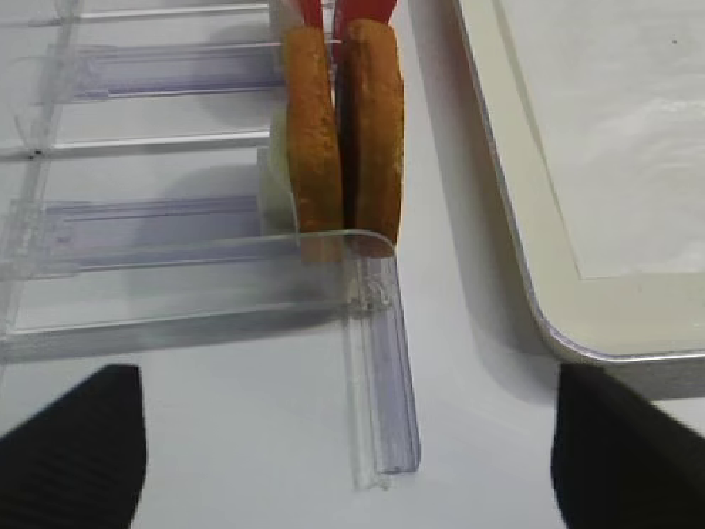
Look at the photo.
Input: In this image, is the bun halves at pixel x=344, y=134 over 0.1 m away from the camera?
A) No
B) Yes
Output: B) Yes
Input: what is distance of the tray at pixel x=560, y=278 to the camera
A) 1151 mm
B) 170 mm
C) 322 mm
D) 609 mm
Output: C) 322 mm
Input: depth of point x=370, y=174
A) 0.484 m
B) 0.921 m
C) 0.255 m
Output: C) 0.255 m
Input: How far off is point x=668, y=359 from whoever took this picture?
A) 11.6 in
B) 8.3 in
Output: A) 11.6 in
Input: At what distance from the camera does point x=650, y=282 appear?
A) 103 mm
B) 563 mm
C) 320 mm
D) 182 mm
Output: C) 320 mm
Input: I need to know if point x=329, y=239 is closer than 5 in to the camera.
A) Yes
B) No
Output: B) No
